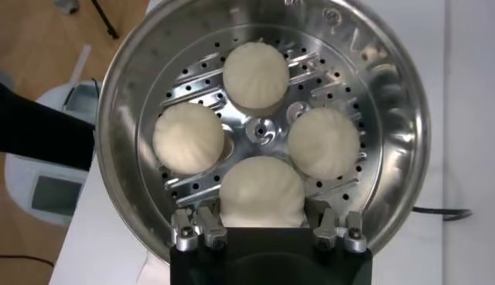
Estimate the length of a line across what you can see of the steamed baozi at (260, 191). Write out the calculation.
Physical size ≈ 7.7 cm
Opposite edges: (220, 191), (304, 191)
Size in pixels = 304 - 220 = 84 px
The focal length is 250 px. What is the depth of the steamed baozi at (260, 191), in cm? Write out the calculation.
Depth = focal length * physical size / size in pixels = 250 * 7.7 / 84 = 22.9 cm
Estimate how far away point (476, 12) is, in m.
0.512
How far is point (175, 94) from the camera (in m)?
0.307
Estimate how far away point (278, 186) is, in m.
0.226
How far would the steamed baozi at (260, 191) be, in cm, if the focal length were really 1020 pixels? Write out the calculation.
Depth = focal length * physical size / size in pixels = 1020 * 7.7 / 84 = 93.5 cm
